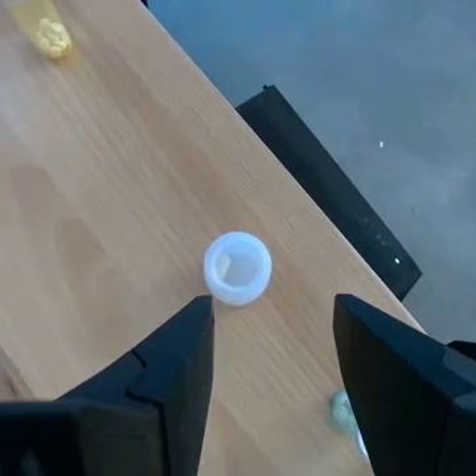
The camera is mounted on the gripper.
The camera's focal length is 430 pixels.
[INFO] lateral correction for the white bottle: left 1.1 cm
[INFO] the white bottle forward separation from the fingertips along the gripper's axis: 8.2 cm
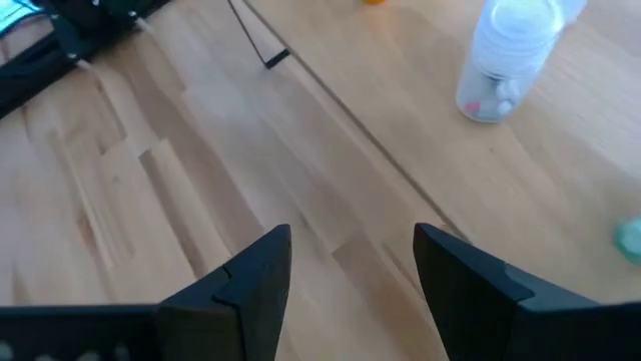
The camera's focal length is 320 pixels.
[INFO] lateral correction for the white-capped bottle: right 6.6 cm
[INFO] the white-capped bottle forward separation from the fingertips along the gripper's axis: 5.3 cm
